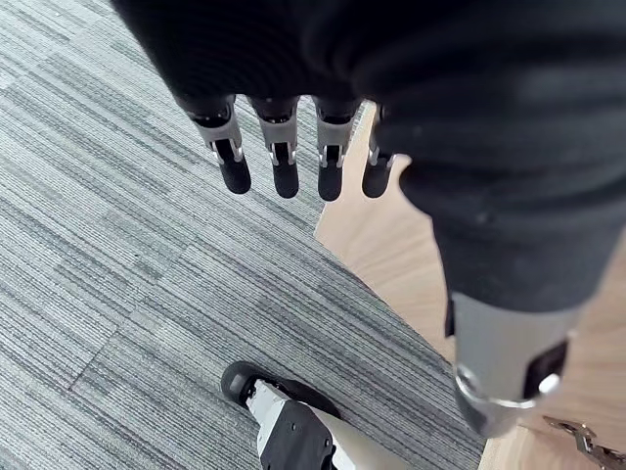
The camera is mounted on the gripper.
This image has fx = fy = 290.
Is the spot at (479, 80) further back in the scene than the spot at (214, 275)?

No

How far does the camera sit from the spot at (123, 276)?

Around 18.5 inches

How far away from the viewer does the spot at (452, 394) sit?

Around 19.6 inches

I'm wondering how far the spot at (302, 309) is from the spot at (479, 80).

Around 19.2 inches

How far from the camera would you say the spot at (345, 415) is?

Around 18.1 inches

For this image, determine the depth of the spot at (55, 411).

Around 15.8 inches

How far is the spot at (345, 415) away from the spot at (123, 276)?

Around 16.2 inches

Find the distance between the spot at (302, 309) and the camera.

Around 19.7 inches

